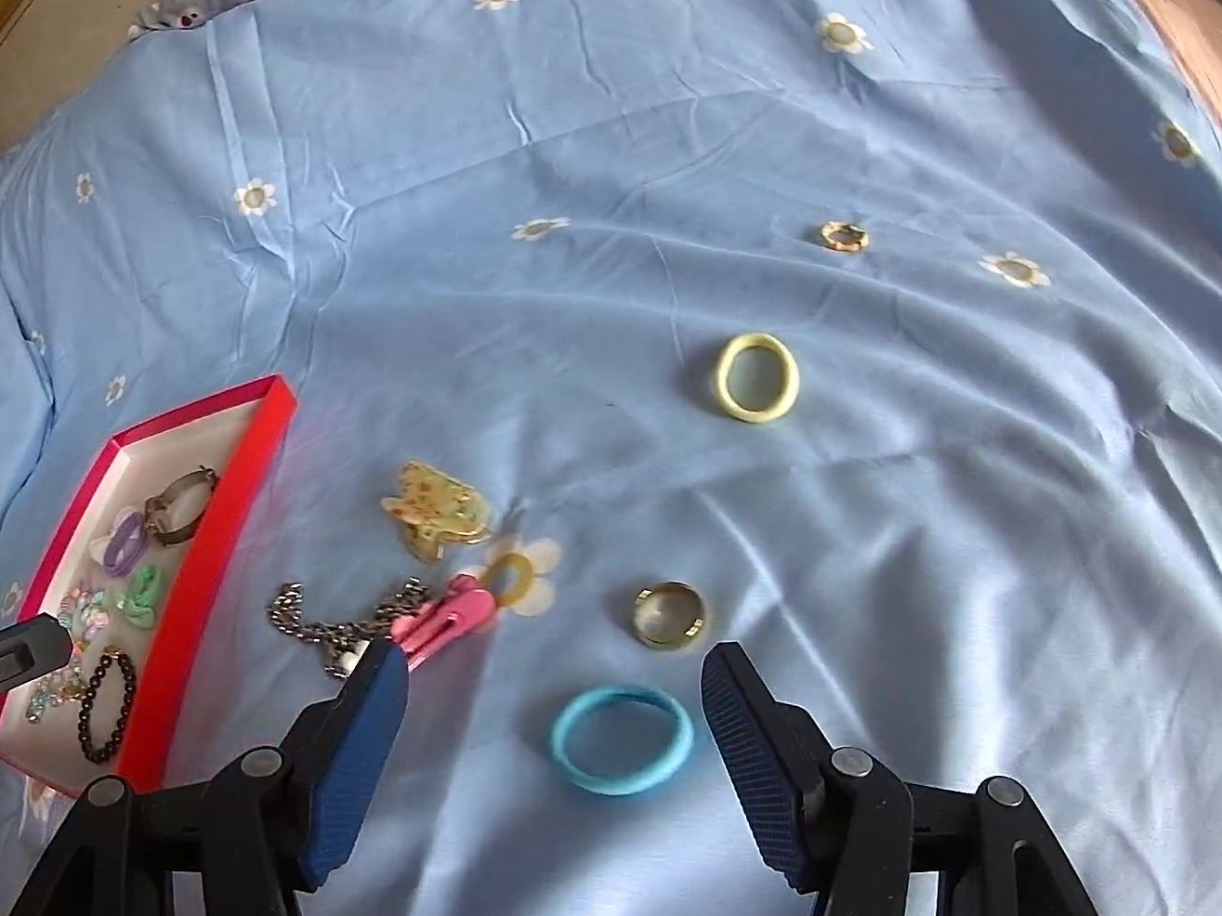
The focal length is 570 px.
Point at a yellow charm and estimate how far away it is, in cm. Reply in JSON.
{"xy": [437, 511], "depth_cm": 22.5}
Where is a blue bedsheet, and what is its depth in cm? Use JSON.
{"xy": [1000, 549], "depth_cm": 14.4}
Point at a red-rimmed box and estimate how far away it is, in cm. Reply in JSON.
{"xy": [164, 452], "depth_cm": 38.6}
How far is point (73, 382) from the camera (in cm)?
63.5
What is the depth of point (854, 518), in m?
0.17
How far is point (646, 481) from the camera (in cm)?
22.3
